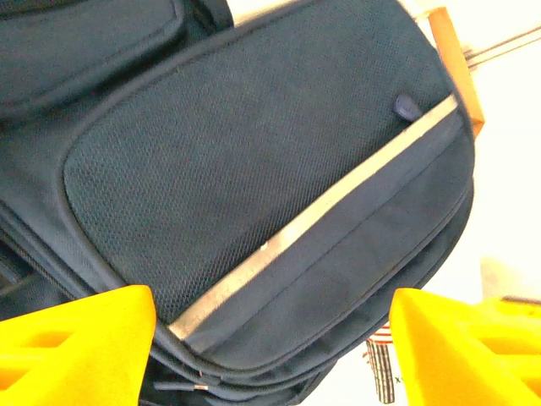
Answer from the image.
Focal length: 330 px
Question: How far would my fingertips travel in a straight line to get to the backpack @ (267, 169)? (in inches) Just the number.
Answer: 3.7

